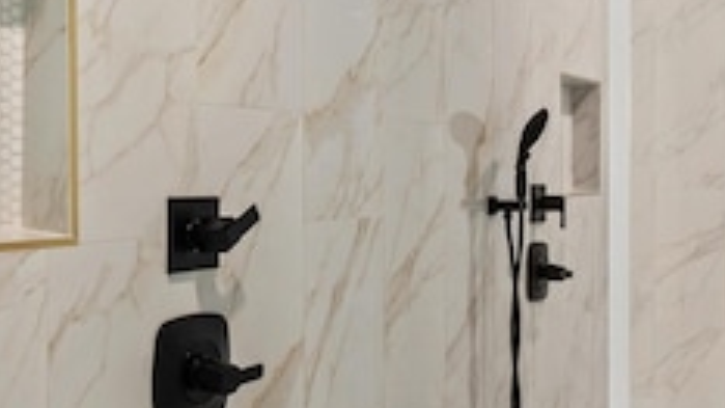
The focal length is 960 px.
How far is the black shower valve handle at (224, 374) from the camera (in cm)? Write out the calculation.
Opposite edges: (184, 368), (263, 376)
Physical size ≈ 13.4 cm
Size in the image = √((263 - 184)² + (376 - 368)²) = 79 px
Distance from the camera = focal length × physical size / size in the image = 960 × 13.4 / 79 = 162.8 cm
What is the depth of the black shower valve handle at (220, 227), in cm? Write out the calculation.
Opposite edges: (193, 240), (260, 218)
Physical size ≈ 11.8 cm
Size in the image = √((260 - 193)² + (240 - 218)²) = 71 px
Distance from the camera = focal length × physical size / size in the image = 960 × 11.8 / 71 = 159.5 cm
